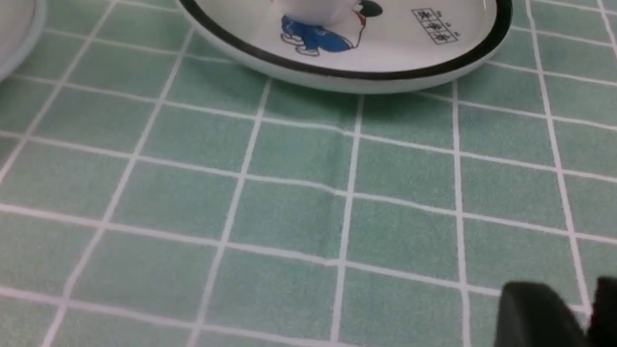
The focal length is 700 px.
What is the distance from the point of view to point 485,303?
27.4cm

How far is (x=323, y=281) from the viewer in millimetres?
273

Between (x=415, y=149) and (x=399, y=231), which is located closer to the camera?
(x=399, y=231)

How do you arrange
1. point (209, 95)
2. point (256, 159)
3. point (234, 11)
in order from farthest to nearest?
1. point (234, 11)
2. point (209, 95)
3. point (256, 159)

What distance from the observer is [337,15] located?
1.255ft

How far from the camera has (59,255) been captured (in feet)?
0.881

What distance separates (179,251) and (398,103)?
142mm

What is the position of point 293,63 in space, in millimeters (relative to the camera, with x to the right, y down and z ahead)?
(-7, -53, 335)

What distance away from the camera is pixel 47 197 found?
11.38 inches

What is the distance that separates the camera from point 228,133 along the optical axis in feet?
1.076

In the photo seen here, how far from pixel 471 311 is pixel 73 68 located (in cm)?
22.1

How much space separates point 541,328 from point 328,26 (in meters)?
0.312

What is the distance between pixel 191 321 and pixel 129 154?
91 millimetres

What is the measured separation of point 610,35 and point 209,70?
24.7 cm

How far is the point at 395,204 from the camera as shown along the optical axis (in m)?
0.307

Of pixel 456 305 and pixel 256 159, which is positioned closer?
pixel 456 305

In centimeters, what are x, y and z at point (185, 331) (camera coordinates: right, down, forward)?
(-4.4, 5.6, 25.2)

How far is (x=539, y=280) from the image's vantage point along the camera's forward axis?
286mm

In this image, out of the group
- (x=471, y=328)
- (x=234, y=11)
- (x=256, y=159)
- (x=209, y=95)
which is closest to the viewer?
(x=471, y=328)

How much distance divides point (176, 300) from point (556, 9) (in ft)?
1.029

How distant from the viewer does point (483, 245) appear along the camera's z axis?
29.6 cm

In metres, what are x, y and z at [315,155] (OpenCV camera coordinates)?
(0.003, -0.008, 0.324)

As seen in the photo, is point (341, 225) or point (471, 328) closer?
point (471, 328)
